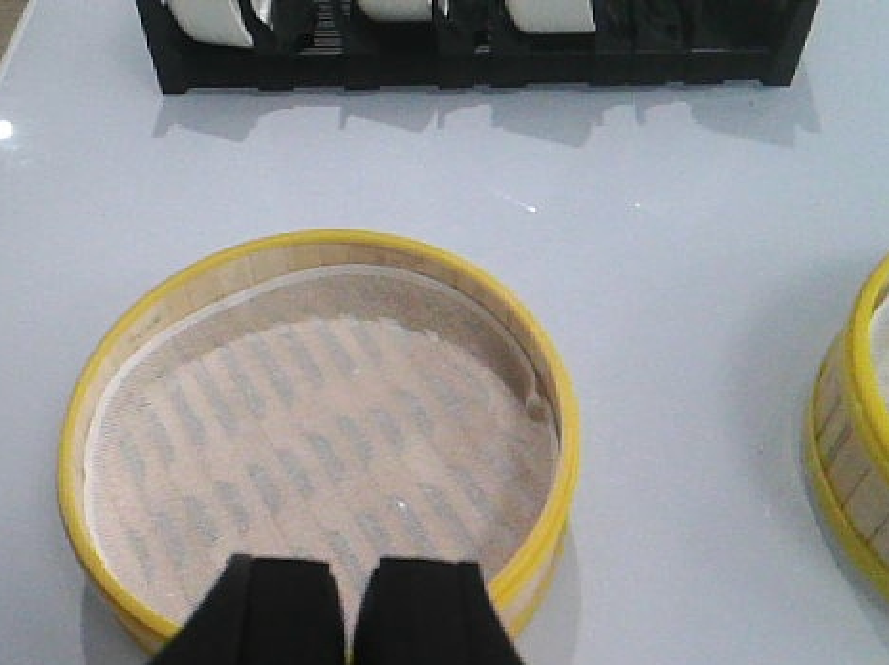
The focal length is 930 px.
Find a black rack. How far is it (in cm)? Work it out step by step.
Pixel: (322, 42)
Opposite edges: (150, 46), (802, 46)
Size in pixels = 802 − 150 = 652 px
Actual size ≈ 40.0 cm
Depth = focal length × actual size / size in pixels = 930 × 40.0 / 652 = 57.1 cm
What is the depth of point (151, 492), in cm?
42.5
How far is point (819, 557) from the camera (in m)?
0.407
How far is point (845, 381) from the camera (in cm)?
38.9
